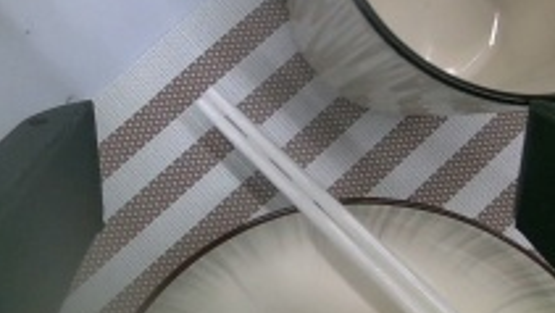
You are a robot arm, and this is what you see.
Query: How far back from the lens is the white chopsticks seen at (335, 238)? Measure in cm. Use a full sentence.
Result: The scene depth at the white chopsticks seen at (335, 238) is 18.0 cm.
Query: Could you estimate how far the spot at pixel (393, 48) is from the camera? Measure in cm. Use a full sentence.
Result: The distance between the camera and the spot at pixel (393, 48) comes out to 11.8 cm.
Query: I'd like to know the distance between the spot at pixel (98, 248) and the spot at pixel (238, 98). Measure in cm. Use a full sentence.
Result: The vector from the spot at pixel (98, 248) to the spot at pixel (238, 98) has a length of 7.5 cm.
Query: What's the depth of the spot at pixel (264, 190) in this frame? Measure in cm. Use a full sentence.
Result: The image puts the spot at pixel (264, 190) at a depth of 21.4 cm.
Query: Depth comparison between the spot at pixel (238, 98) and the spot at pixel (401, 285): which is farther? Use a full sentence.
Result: Of the spot at pixel (238, 98) and the spot at pixel (401, 285), the one with the larger depth is the spot at pixel (238, 98).
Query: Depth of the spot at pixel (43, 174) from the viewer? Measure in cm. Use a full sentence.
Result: The estimated depth of the spot at pixel (43, 174) from the camera is 7.5 cm.
